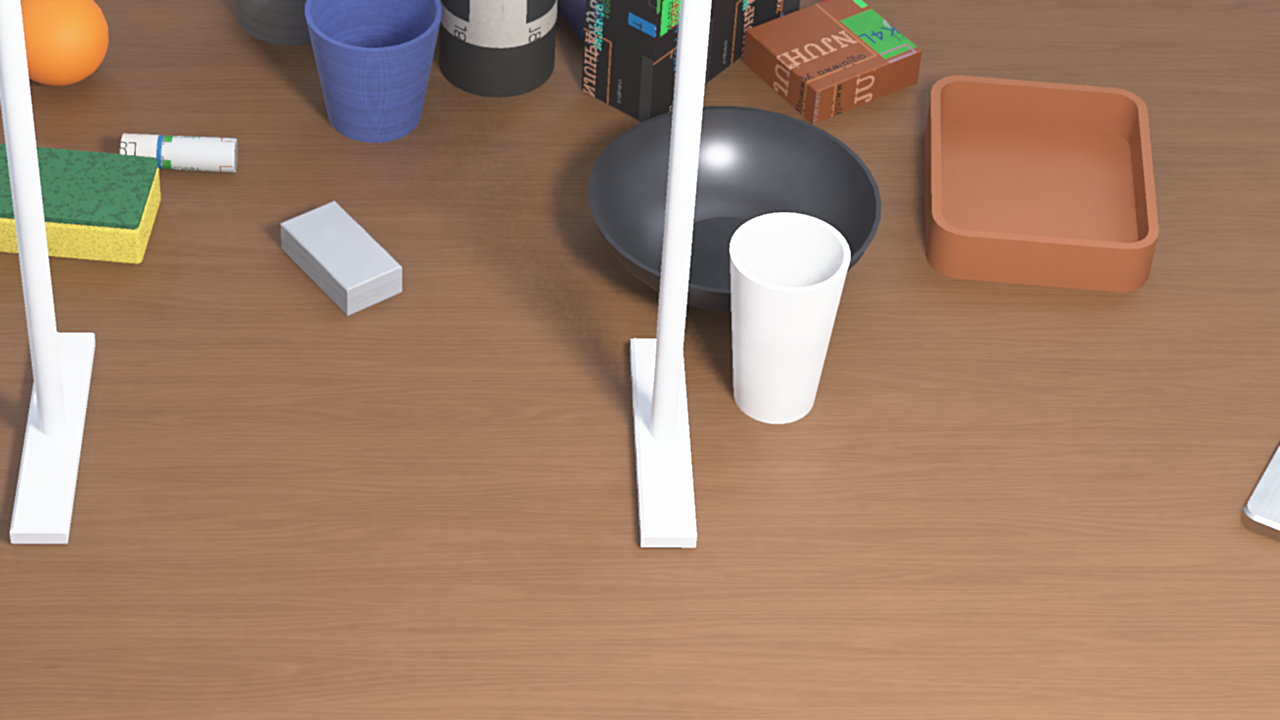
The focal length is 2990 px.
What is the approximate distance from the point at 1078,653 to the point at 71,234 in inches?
25.25

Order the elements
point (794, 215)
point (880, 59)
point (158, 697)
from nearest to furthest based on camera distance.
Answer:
point (158, 697) → point (794, 215) → point (880, 59)

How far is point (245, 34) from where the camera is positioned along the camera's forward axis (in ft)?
6.43

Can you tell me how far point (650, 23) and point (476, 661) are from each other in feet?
1.56

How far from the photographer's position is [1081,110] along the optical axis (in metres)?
1.92

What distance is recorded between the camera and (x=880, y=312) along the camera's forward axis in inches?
70.51

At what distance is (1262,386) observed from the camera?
176.0 centimetres

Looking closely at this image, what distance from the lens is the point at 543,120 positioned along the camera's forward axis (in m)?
1.91

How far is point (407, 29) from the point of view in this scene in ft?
6.22

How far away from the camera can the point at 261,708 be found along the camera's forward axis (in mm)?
1540

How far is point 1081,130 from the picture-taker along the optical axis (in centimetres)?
192.6

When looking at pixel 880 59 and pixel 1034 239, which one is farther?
pixel 880 59

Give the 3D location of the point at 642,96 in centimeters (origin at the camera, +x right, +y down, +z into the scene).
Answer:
(0.2, -16.7, 189.9)

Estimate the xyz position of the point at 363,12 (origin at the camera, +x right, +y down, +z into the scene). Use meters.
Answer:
(-0.175, -0.220, 1.895)

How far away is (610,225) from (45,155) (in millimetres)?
344

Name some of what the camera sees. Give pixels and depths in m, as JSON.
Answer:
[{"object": "tray", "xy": [1039, 184], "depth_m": 1.883}, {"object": "cup", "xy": [783, 311], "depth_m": 1.646}]

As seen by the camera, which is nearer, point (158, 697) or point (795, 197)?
point (158, 697)

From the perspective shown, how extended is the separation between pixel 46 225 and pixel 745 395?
428 millimetres
